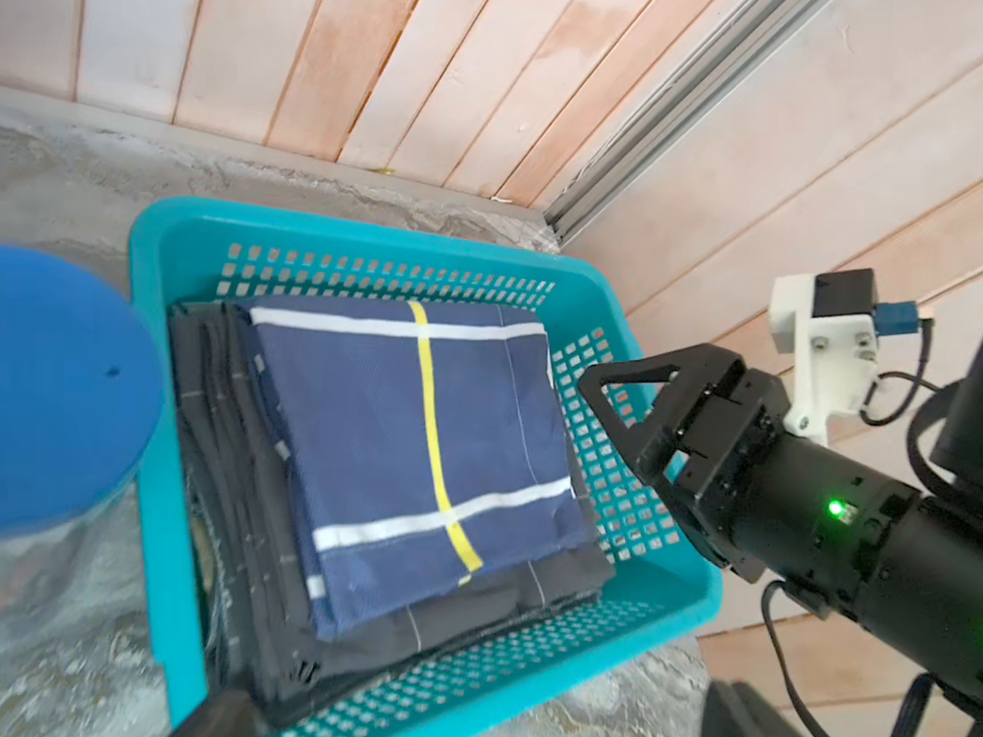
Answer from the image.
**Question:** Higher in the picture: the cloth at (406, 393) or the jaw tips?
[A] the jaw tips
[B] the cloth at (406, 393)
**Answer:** [B] the cloth at (406, 393)

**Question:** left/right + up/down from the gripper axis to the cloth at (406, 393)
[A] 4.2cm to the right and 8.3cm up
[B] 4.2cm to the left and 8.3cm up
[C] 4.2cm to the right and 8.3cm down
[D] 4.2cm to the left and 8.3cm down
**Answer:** [D] 4.2cm to the left and 8.3cm down

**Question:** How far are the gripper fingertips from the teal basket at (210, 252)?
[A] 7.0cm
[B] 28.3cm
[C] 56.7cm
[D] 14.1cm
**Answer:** [B] 28.3cm

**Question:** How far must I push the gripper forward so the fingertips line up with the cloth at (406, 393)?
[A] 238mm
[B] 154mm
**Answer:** [A] 238mm

